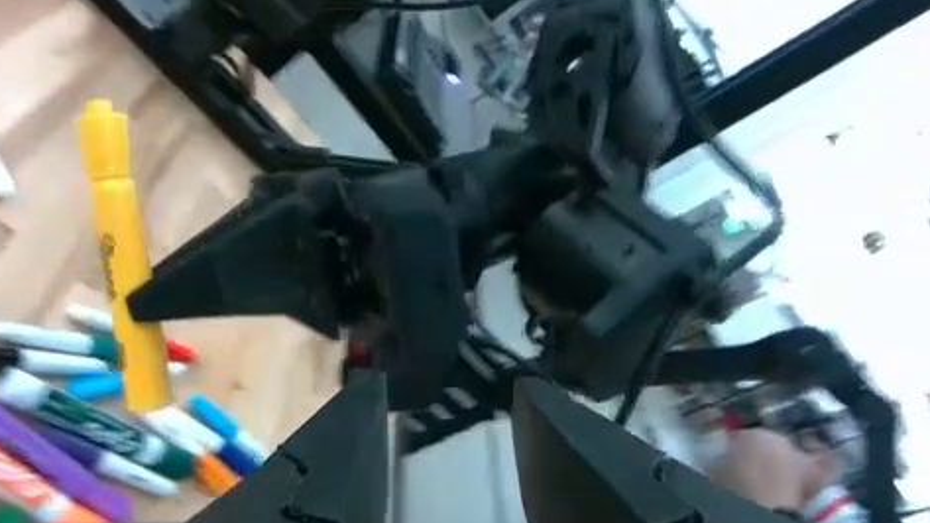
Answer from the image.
**Question:** Lateral offset, tool tip to the yellow marker at pixel (105, 124) (centimetres)?
**Answer:** left by 11.9 cm

**Question:** How far do the fingertips need to slide left or right to match up with the blue marker at pixel (205, 411) (centimetres)?
**Answer:** left by 14.2 cm

**Question:** camera to the blue marker at pixel (205, 411) distance pls
[centimetres]
**Answer:** 42.6 cm

